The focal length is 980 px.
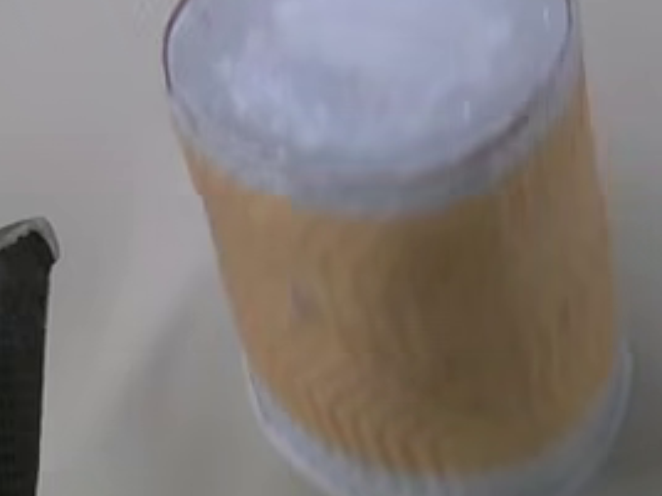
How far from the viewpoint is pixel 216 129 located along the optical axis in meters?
0.11

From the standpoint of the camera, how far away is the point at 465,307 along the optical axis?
0.412ft

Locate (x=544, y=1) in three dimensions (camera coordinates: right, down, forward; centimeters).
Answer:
(2.7, -3.1, 12.2)

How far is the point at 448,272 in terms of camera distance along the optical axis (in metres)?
0.12

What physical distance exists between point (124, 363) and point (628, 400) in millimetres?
85

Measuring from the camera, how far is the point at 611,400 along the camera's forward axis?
0.15 metres

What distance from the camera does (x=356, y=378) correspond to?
13.4 cm

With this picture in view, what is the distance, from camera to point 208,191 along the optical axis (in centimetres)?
12.2

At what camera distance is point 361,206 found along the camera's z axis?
11.4 centimetres

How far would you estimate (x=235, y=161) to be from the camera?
0.375ft

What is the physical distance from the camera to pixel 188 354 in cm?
17.5

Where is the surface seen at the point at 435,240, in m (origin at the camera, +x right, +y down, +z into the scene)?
(0.012, -0.001, 0.118)

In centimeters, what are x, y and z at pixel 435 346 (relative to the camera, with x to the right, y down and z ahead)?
(1.3, 1.3, 12.9)
